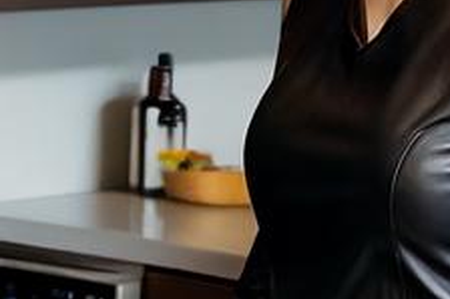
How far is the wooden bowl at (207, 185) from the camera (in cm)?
349.6
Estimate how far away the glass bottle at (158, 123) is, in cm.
360.5
